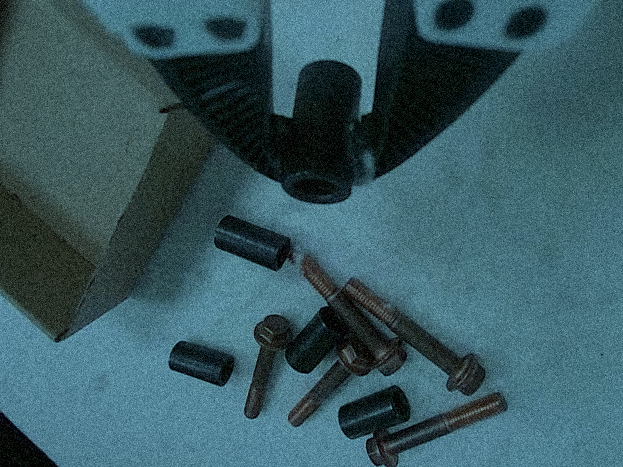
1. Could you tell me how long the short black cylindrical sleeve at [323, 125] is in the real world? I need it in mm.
40
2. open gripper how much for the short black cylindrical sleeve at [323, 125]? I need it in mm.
19
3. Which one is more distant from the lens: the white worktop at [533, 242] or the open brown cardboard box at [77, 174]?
open brown cardboard box
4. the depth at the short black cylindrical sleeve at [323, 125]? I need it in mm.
116
